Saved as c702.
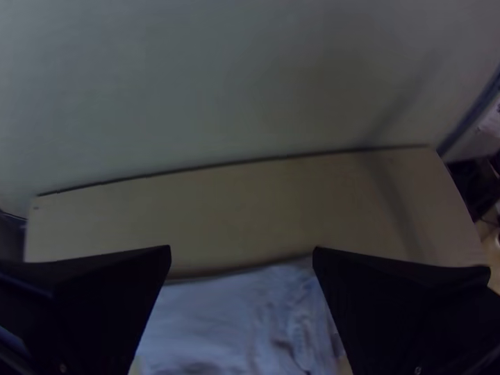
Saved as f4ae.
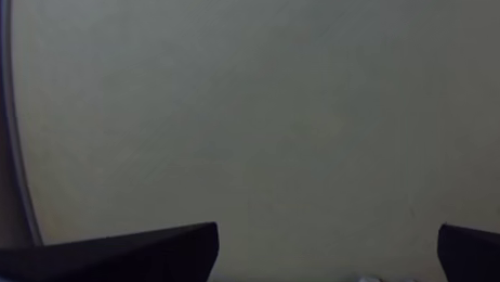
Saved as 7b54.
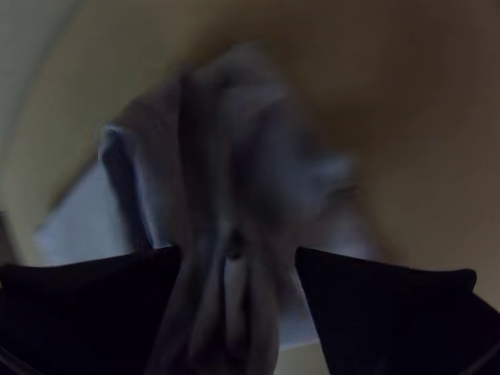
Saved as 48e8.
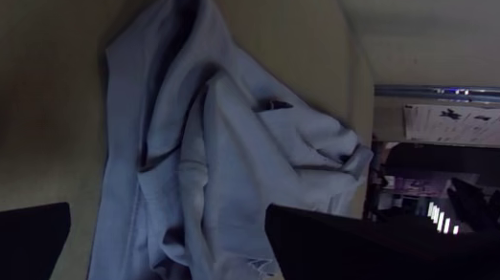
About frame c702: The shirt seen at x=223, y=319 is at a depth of 331 millimetres.
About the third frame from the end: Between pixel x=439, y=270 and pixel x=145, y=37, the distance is 532 millimetres.
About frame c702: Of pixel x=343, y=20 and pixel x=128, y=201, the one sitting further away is pixel x=128, y=201.
